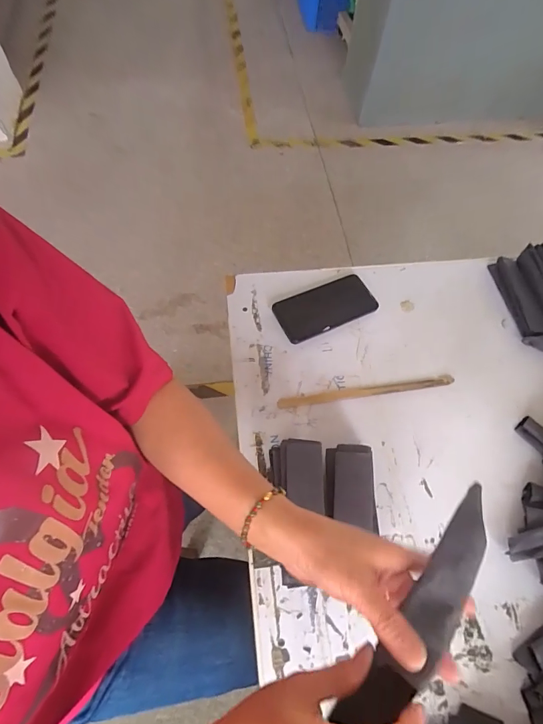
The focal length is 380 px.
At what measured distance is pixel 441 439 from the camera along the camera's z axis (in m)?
0.55

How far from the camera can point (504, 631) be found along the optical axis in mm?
449

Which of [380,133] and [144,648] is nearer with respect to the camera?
[144,648]

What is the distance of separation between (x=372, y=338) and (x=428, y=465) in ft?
0.68

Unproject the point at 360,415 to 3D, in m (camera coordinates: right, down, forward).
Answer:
(0.130, 0.077, 0.559)

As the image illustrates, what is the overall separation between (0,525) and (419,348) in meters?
0.56

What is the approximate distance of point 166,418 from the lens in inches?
14.92

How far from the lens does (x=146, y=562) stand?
439 mm

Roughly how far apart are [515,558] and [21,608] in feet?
1.68

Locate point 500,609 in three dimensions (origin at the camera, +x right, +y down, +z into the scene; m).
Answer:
(0.274, 0.295, 0.460)

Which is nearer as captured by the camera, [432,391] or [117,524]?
[117,524]

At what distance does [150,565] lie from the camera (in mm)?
442

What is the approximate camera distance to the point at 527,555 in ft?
1.51

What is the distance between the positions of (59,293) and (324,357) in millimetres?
400

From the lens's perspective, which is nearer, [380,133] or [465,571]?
[465,571]

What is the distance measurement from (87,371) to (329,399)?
0.35 meters

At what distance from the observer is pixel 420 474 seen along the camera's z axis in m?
0.53

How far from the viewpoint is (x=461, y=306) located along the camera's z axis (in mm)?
647

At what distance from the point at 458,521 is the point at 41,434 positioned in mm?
321

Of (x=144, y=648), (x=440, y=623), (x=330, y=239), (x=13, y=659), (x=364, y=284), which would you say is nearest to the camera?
(x=13, y=659)

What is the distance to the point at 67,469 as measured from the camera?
279 millimetres

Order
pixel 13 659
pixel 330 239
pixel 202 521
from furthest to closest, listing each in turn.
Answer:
pixel 330 239 > pixel 202 521 > pixel 13 659

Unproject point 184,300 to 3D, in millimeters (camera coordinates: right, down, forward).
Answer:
(-357, -253, 1574)
